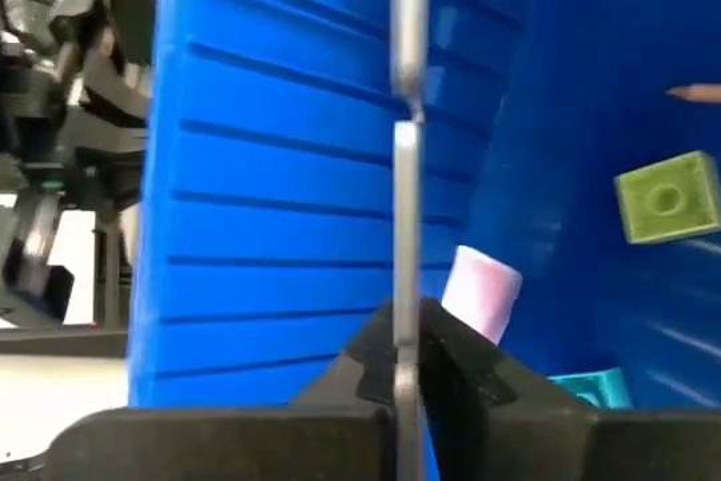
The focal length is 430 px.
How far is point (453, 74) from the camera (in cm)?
23.3
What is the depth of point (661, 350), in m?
0.194
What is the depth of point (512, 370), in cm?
6.8
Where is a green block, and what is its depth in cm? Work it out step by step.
Pixel: (673, 207)
Edge pixels: (663, 162), (679, 237)
Size in the image = √((679 − 663)² + (237 − 162)²) = 77 px
Real size ≈ 3.3 cm
Distance from the camera = focal length × real size / size in the image = 430 × 3.3 / 77 = 18.4 cm
